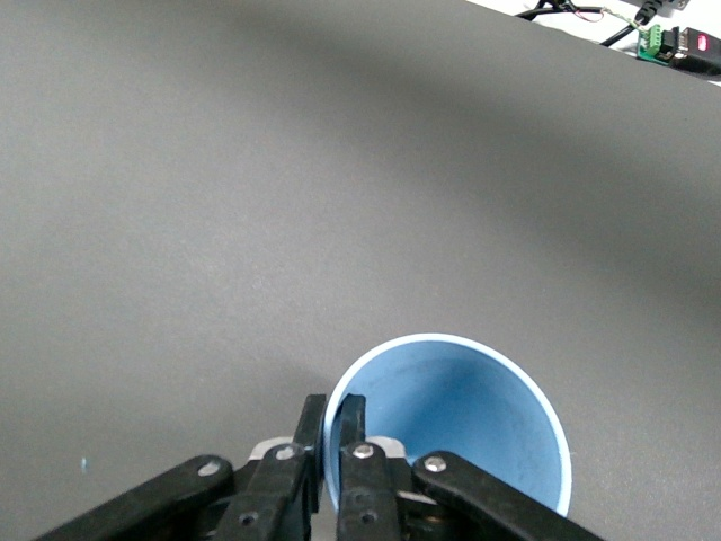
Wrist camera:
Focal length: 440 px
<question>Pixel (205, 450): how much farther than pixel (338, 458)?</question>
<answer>approx. 0.126 meters</answer>
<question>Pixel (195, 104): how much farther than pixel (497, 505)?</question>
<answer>approx. 0.263 meters</answer>
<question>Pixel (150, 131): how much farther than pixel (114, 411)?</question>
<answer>approx. 0.083 meters</answer>
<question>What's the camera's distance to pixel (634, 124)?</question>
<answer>approx. 0.341 meters</answer>
